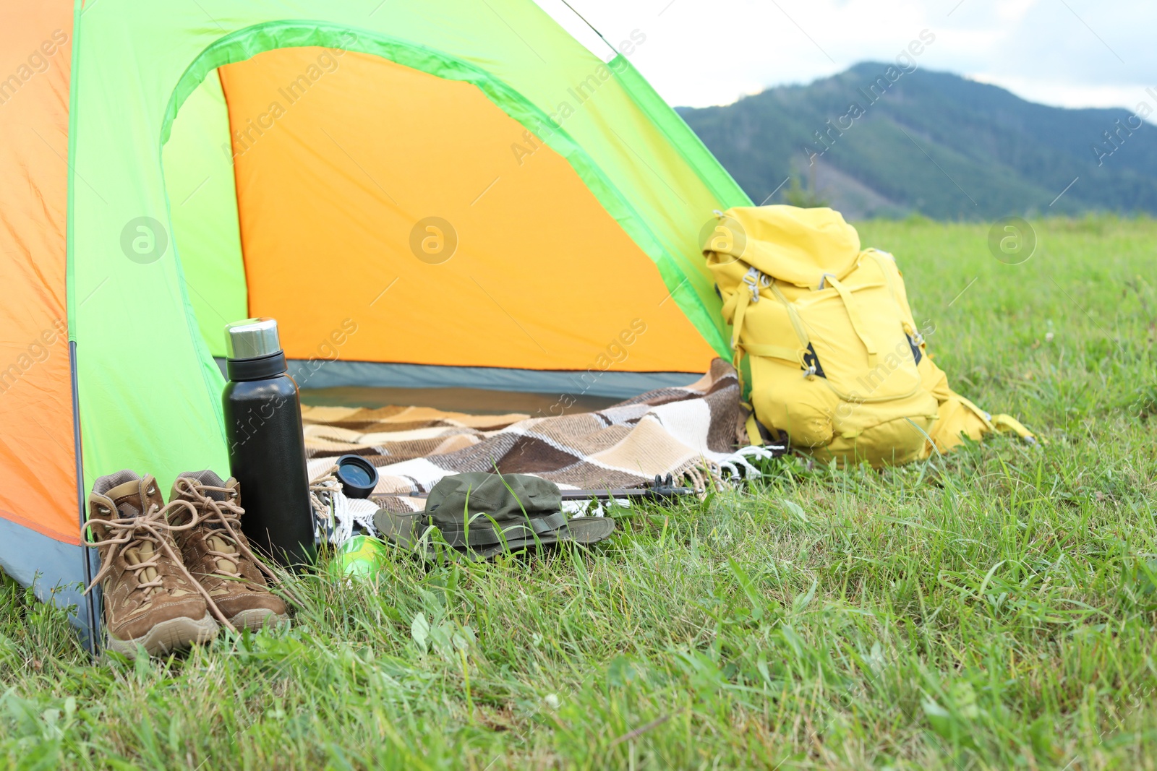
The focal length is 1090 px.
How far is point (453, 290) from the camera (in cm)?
257.5
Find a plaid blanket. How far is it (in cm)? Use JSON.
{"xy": [541, 443], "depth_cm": 199.5}
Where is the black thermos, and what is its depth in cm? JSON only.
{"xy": [266, 444], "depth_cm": 136.7}
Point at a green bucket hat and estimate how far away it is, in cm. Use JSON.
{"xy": [492, 516], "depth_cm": 151.0}
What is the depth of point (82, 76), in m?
1.519
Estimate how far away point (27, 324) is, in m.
1.442
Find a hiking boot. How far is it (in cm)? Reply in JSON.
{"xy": [144, 570], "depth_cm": 130.9}
